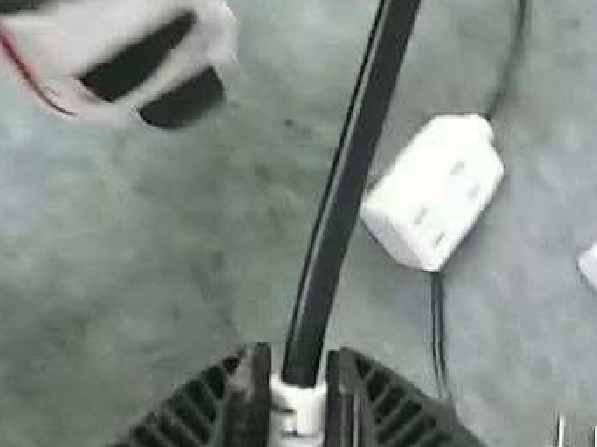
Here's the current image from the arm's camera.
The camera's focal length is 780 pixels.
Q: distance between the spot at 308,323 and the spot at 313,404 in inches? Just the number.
0.5

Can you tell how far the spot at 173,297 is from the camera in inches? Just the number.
10.4

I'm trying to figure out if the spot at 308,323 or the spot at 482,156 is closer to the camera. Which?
spot at 308,323

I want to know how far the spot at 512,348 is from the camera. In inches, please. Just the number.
10.5

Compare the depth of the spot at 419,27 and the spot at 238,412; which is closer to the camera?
spot at 238,412

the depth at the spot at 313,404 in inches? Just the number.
4.8

